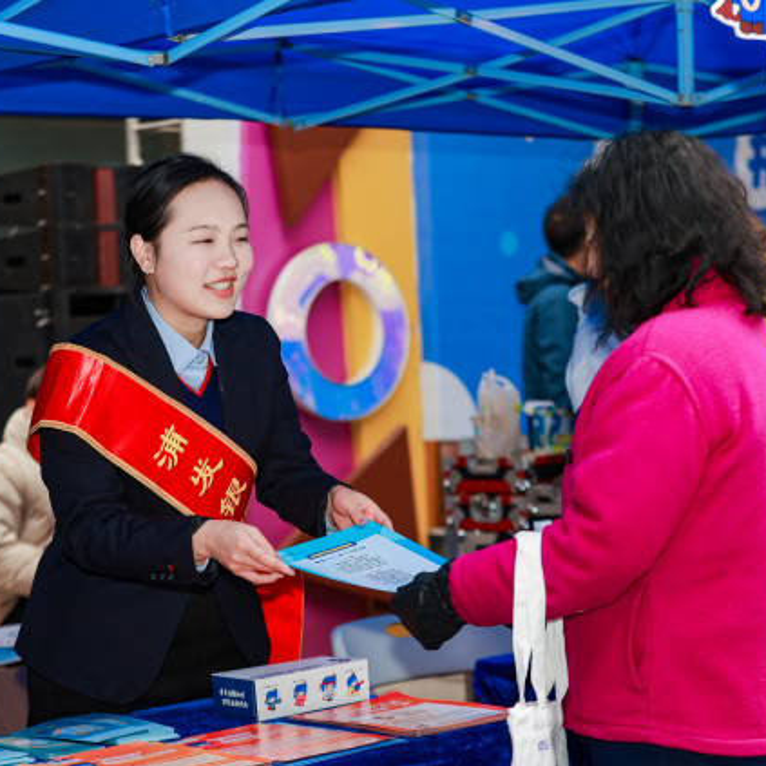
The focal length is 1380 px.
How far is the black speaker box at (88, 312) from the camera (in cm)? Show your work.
Edges: (48, 298), (128, 294)
Real size ≈ 35.2 cm
Apparent size = √((128 - 48)² + (298 - 294)²) = 80 px
Depth = focal length · real size / apparent size = 1380 · 35.2 / 80 = 607.2 cm
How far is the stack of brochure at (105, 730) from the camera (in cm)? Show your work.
Edges: (12, 733), (176, 733)
Real size ≈ 26.1 cm
Apparent size = 176 - 12 = 164 px
Depth = focal length · real size / apparent size = 1380 · 26.1 / 164 = 219.6 cm
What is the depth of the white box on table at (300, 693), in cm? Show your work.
Edges: (213, 701), (368, 676)
Real size ≈ 26.2 cm
Apparent size = √((368 - 213)² + (701 - 676)²) = 157 px
Depth = focal length · real size / apparent size = 1380 · 26.2 / 157 = 230.3 cm
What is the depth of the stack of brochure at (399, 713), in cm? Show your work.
Edges: (290, 719), (507, 710)
Real size ≈ 35.1 cm
Apparent size = √((507 - 290)² + (719 - 710)²) = 217 px
Depth = focal length · real size / apparent size = 1380 · 35.1 / 217 = 223.2 cm
